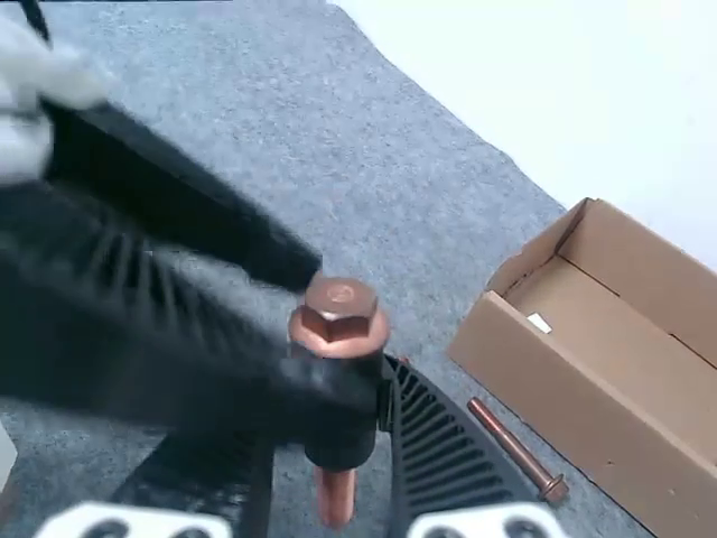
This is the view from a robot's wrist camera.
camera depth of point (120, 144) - 108 mm
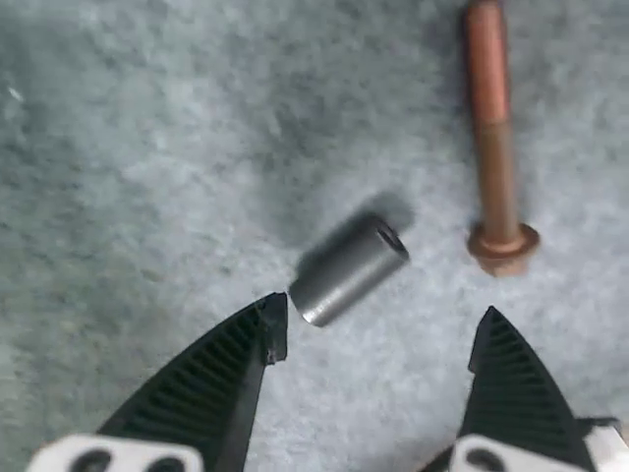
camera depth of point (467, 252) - 146 mm
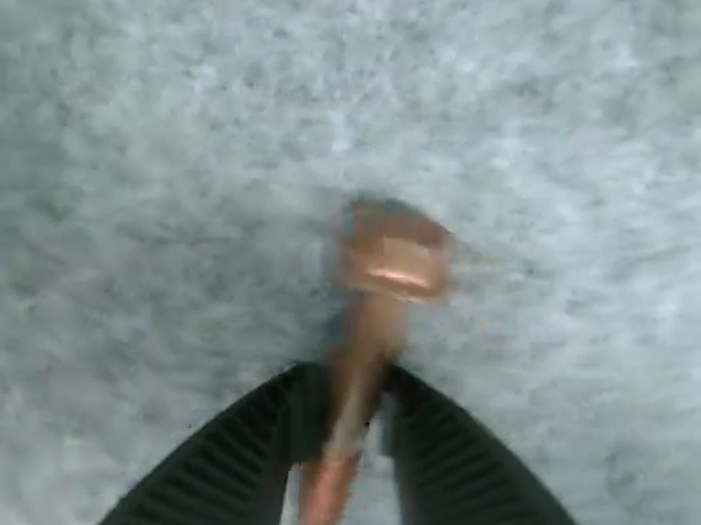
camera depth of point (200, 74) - 97 mm
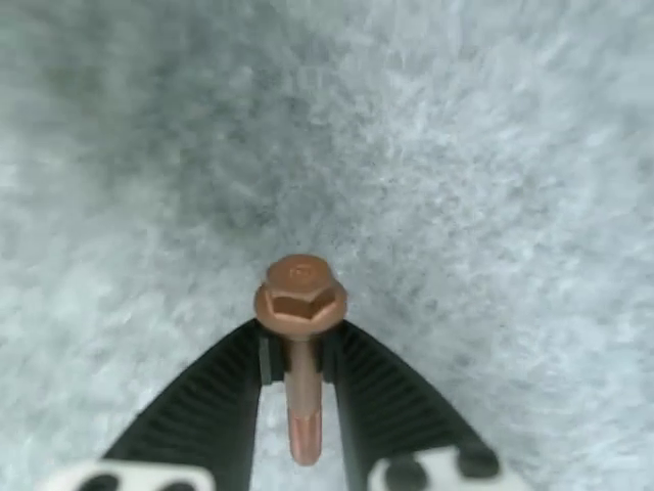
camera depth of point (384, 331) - 157 mm
